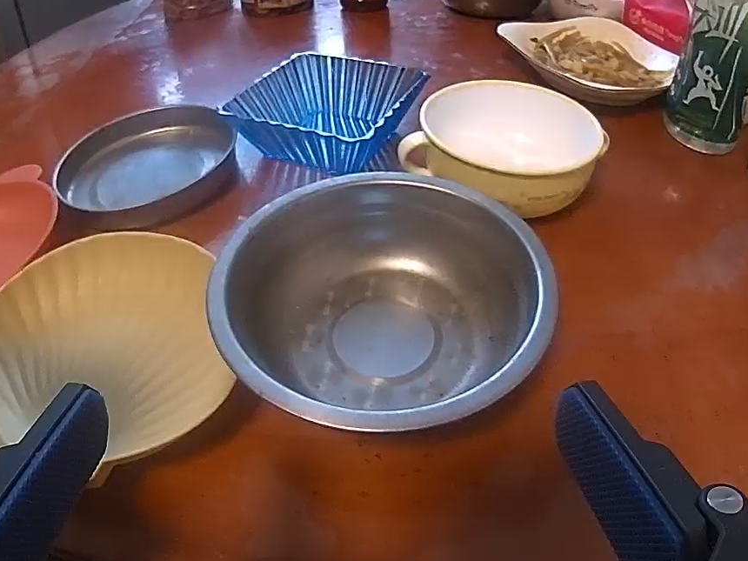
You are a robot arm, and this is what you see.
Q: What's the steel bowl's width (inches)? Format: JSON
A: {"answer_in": 5.7}
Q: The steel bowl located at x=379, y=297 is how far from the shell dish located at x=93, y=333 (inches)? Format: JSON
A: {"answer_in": 5.9}
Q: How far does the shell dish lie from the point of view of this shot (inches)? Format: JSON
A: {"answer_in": 10.1}
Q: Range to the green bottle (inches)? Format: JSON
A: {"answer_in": 11.7}
